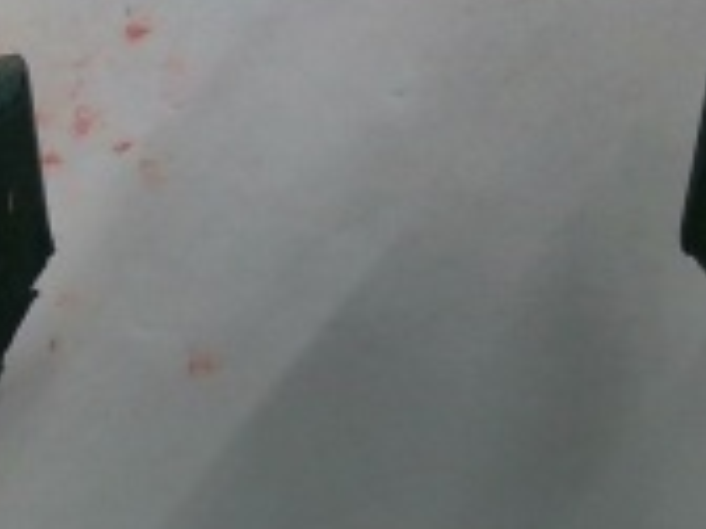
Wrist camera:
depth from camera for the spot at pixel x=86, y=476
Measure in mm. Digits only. 131
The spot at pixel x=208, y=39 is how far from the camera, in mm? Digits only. 145
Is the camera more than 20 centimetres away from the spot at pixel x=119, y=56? No
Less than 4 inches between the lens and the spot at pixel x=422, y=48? No
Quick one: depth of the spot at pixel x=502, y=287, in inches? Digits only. 4.9
